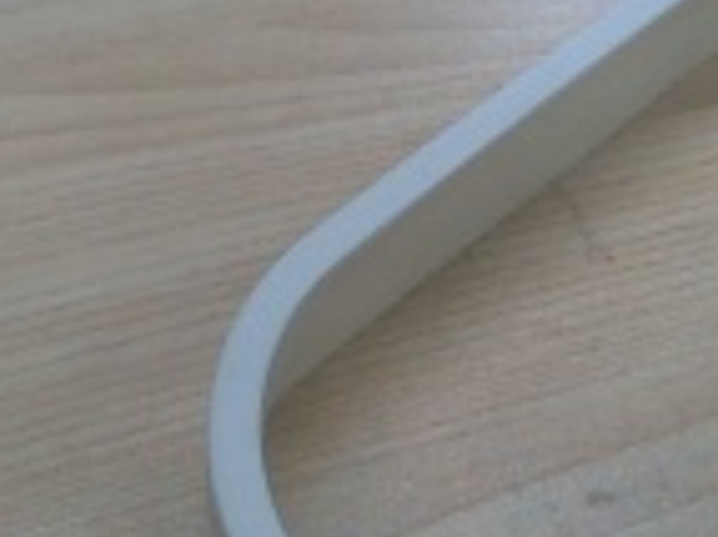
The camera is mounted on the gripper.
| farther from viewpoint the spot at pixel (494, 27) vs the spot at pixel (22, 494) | The spot at pixel (494, 27). |
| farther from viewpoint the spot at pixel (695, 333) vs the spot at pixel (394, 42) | The spot at pixel (394, 42). |
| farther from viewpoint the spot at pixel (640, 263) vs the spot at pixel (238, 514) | The spot at pixel (640, 263). |
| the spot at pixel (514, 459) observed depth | 16 centimeters. |
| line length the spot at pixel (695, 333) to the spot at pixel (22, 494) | 11 centimeters. |
